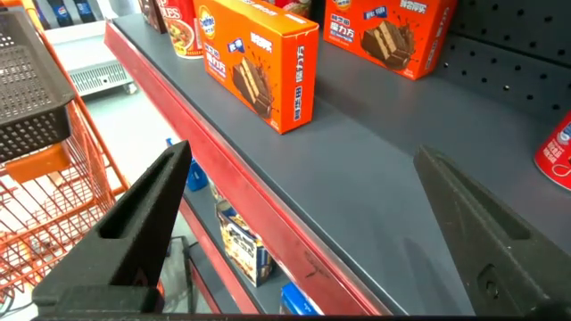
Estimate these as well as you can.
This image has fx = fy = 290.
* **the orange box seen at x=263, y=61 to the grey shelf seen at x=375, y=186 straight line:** 17 centimetres
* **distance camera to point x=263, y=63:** 30 centimetres
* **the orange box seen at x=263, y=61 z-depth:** 30 centimetres
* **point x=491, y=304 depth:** 8 centimetres
